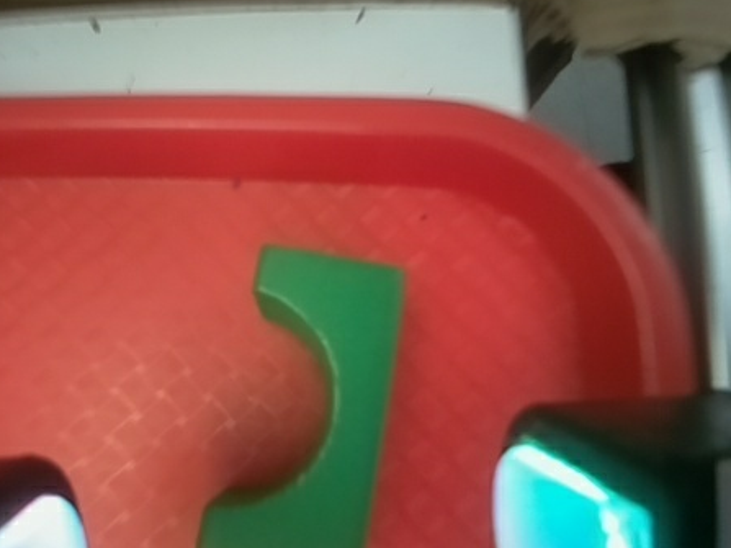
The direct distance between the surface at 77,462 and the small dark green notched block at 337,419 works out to 0.071 m.
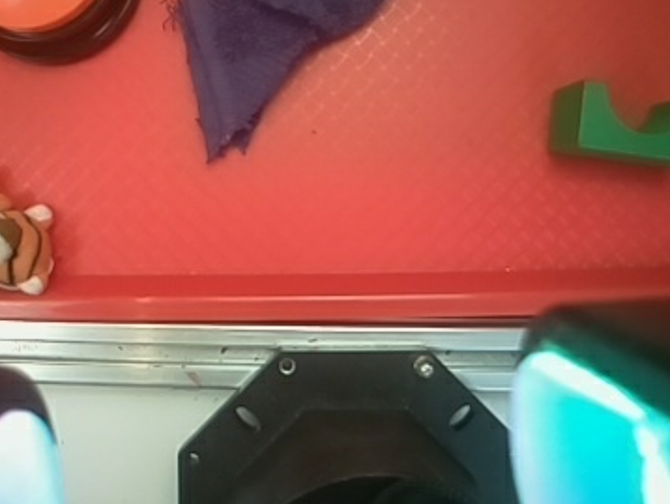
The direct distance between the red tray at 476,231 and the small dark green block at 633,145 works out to 0.077 m.
